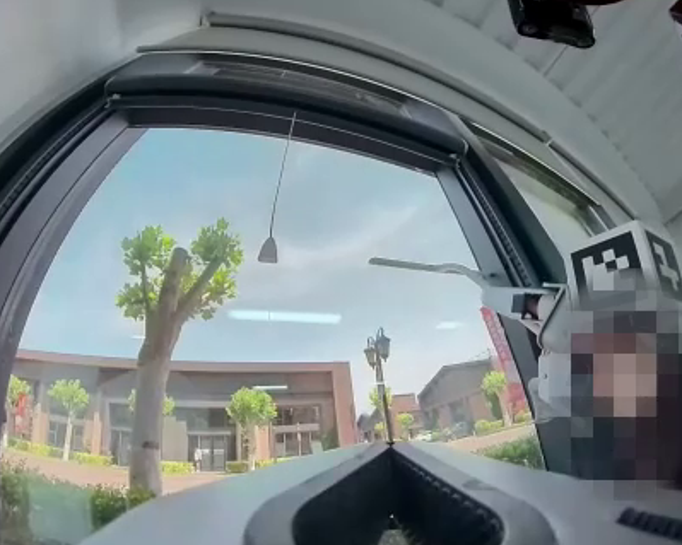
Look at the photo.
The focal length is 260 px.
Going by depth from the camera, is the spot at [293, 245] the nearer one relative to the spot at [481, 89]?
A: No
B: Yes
B
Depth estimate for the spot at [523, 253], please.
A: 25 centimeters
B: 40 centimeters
B
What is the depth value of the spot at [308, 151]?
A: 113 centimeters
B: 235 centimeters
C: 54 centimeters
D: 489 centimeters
C
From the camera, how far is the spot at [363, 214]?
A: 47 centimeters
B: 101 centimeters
A
